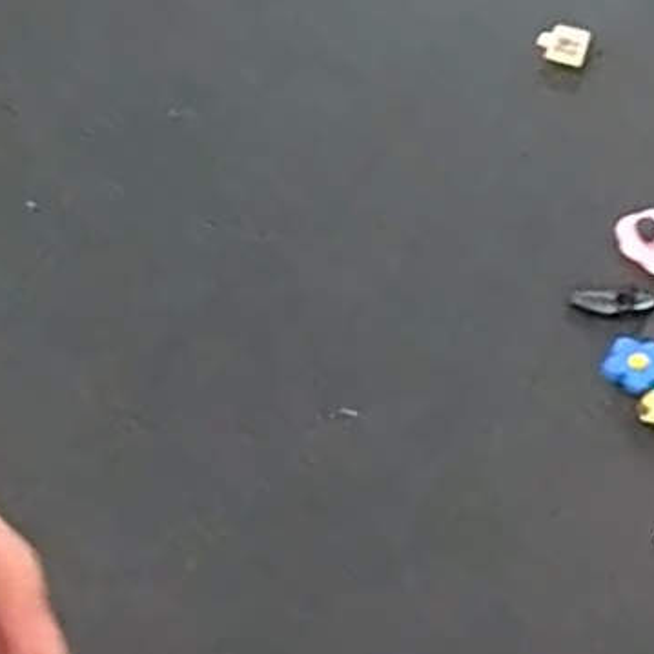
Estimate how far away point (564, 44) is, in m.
0.55
